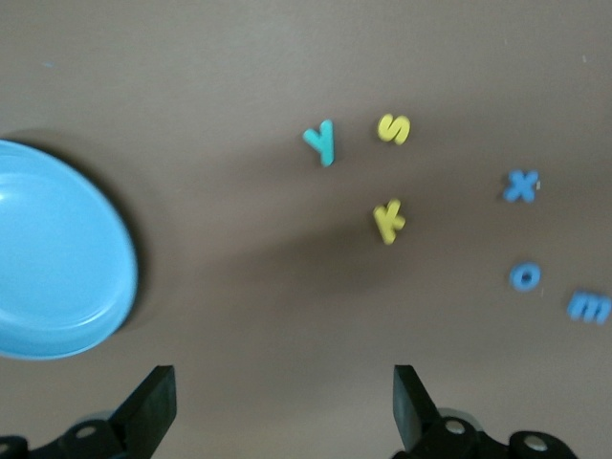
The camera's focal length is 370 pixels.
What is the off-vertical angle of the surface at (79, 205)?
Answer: about 74 degrees
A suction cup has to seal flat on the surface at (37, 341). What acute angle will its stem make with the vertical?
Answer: about 27 degrees
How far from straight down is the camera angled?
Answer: about 19 degrees
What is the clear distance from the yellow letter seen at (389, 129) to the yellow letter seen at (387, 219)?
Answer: about 4.7 cm
